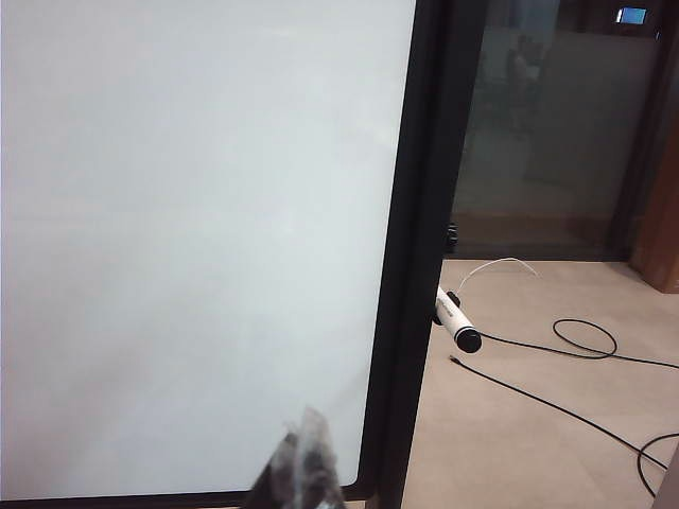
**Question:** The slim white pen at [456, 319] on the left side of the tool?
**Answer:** no

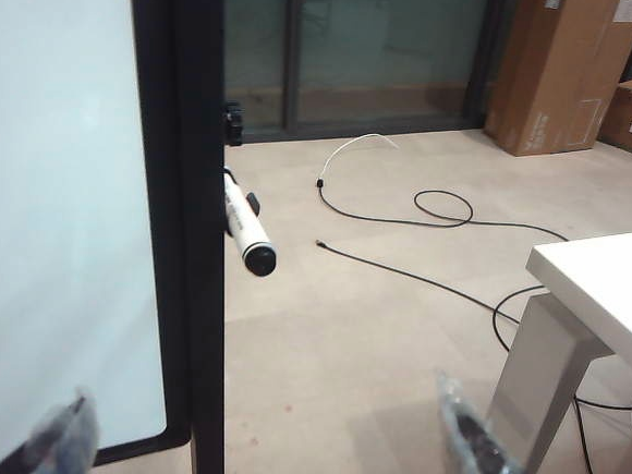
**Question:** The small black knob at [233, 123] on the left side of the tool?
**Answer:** yes

